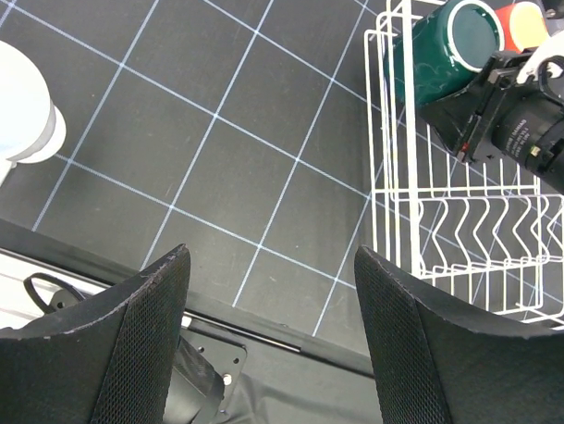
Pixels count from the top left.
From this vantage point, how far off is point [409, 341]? About 9.0cm.
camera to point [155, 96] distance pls 37.1cm, roughly.
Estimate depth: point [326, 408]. Roughly 42.8cm.
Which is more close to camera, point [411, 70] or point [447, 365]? The closer one is point [447, 365].
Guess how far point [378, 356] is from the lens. Point [378, 356] sits about 11.6cm away.
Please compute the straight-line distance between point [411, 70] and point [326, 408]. Just about 38.2cm.
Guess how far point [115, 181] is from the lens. Depth: 35.9cm.
